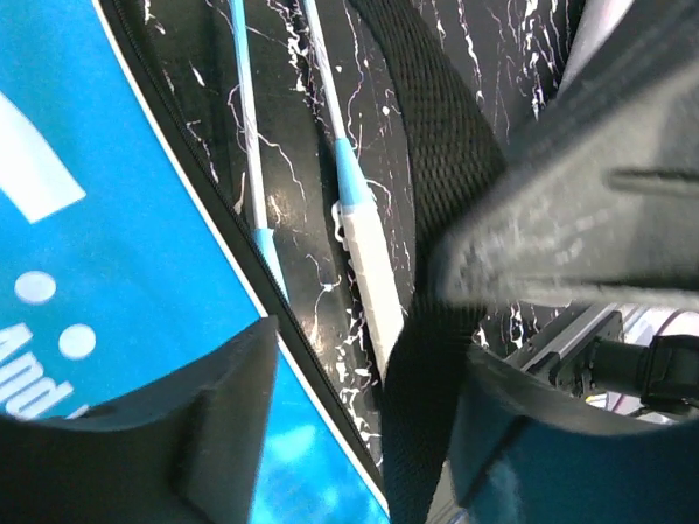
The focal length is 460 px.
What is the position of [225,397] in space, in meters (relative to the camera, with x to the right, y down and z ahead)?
(-0.025, 0.027, 0.091)

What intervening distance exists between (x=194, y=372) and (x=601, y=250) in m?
0.085

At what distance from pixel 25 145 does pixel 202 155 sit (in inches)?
3.59

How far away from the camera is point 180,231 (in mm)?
203

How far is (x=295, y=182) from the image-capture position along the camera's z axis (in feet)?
0.965

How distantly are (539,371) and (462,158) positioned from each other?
456mm

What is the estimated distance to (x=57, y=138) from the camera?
182 mm

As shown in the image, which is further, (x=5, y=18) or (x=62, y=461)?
(x=5, y=18)

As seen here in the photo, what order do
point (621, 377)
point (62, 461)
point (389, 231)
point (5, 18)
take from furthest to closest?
point (621, 377) > point (389, 231) > point (5, 18) > point (62, 461)

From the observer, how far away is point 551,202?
0.257 feet

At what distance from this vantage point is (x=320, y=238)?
30.7 centimetres

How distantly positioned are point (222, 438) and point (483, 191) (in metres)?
0.070

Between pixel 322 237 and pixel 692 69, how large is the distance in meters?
0.247

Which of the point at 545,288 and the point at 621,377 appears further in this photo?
the point at 621,377

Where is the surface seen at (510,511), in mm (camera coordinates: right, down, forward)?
(27, 42, 75)

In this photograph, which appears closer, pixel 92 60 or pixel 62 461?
pixel 62 461

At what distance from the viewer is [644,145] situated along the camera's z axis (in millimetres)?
79

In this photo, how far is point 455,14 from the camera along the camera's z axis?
1.289ft

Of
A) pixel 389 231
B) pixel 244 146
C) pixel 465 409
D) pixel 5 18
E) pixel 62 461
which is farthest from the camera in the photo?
pixel 389 231

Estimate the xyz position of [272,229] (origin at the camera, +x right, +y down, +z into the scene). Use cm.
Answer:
(-4.8, -2.0, 28.4)

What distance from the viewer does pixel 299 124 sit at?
0.294 meters

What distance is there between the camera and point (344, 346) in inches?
12.71

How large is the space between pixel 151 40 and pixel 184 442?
0.230 meters
